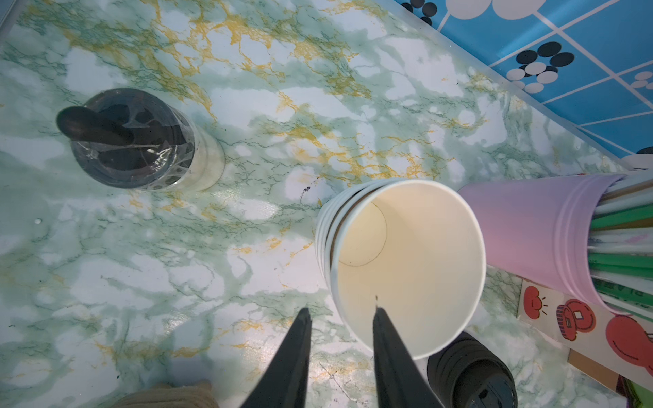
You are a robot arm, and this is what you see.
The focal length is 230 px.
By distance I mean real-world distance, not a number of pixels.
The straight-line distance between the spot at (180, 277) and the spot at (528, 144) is 50.9 cm.
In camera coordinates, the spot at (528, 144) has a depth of 36.1 cm.
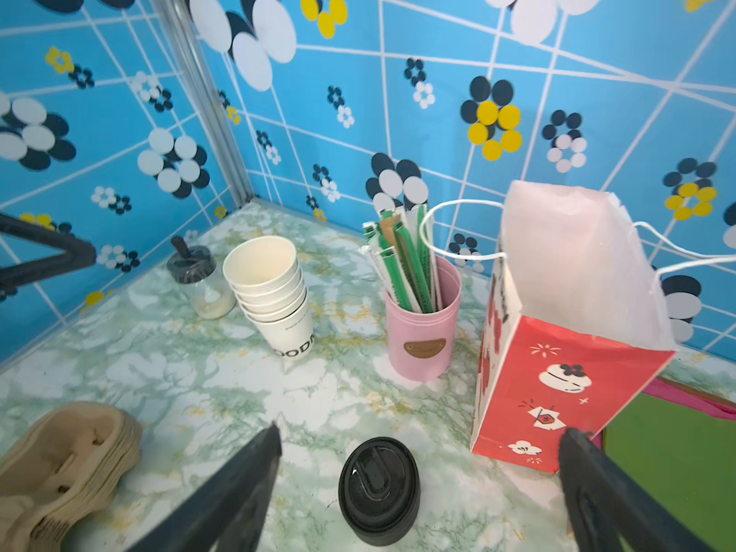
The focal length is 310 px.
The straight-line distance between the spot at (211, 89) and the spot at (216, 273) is 43.3 cm.
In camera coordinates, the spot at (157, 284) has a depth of 68.1 cm.
